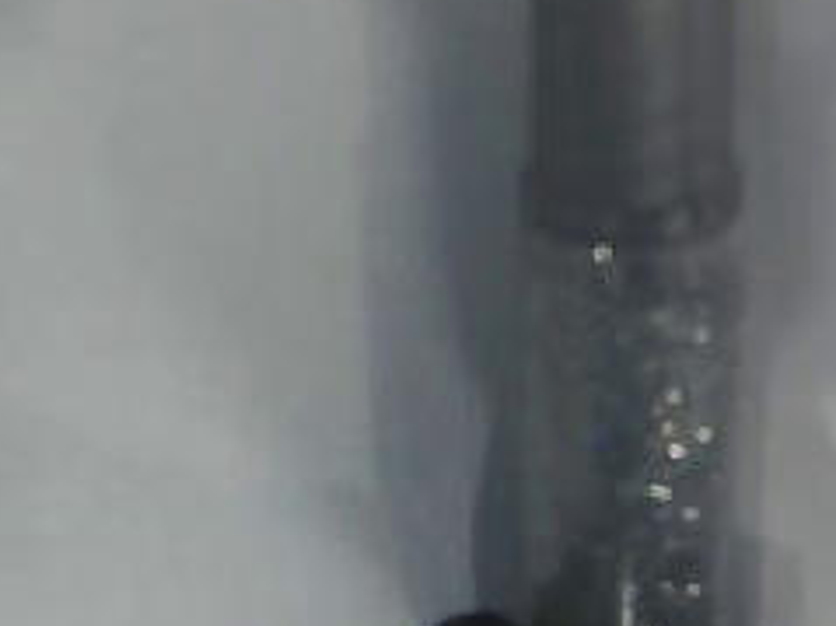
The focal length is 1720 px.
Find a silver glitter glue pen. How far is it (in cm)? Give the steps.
Position in the image: (631, 375)
Edges: (552, 412), (734, 413)
Apparent size = √((734 − 552)² + (413 − 412)²) = 182 px
True size ≈ 1.2 cm
Depth = focal length × true size ÷ apparent size = 1720 × 1.2 ÷ 182 = 11.3 cm
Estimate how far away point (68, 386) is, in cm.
11.5
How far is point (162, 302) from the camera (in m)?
0.113
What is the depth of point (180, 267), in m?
0.112
